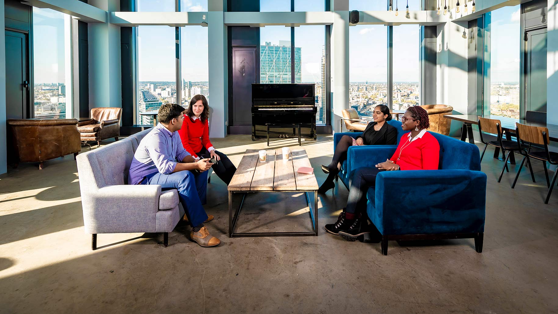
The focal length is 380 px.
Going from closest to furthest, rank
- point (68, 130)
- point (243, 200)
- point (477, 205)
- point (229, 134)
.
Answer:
point (477, 205) < point (243, 200) < point (68, 130) < point (229, 134)

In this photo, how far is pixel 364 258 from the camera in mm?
2808

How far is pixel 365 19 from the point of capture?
961cm

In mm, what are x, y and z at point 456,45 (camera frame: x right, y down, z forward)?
(4479, -2811, 9451)

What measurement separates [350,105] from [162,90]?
17.1ft

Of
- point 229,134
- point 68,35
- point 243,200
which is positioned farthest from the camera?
point 229,134

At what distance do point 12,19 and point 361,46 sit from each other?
26.4 ft

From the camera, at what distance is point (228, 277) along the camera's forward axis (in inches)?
99.5

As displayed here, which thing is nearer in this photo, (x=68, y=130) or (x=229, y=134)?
(x=68, y=130)

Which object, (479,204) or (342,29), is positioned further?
(342,29)

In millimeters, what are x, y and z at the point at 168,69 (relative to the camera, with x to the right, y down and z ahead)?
(-3072, -2428, 10382)

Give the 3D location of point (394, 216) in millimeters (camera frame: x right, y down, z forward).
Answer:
(848, 439, 2765)

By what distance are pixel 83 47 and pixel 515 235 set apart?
9662 mm

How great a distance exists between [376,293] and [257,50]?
29.3ft

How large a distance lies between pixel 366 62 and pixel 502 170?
19.7 feet

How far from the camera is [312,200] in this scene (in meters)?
4.37

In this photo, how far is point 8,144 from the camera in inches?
243

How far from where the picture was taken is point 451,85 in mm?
9527

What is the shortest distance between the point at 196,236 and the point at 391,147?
2.29m

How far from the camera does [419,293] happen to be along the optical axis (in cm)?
230

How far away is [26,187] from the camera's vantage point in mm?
5037

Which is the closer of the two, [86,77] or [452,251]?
[452,251]

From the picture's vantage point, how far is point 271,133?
9.49 m
